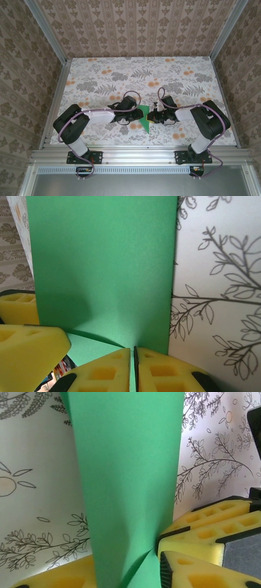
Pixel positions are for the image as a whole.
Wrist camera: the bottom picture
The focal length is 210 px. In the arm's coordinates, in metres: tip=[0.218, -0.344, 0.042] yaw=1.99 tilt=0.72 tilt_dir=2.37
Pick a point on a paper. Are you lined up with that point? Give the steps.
Paper: pixel (125, 460)
Spot straight below the gripper: (130, 555)
Gap right in the picture: about -0.002 m
Gap up in the picture: about 0.044 m
Picture right, in the arm's axes = (cos(yaw), sin(yaw)) = (cos(1.99), sin(1.99)) = (-0.407, 0.913)
Picture up, in the arm's axes = (-sin(yaw), cos(yaw)) = (-0.913, -0.407)
Move = gap right * picture right + gap up * picture up = -0.002 * (-0.407, 0.913) + 0.044 * (-0.913, -0.407) = (-0.039, -0.020) m
New position = tip + move = (0.218, -0.344) + (-0.039, -0.020) = (0.179, -0.364) m
Length of the move = sqrt((-0.039)^2 + (-0.020)^2) = 0.044 m
Lined up (within 0.02 m)? 0.044 >= 0.02, so no
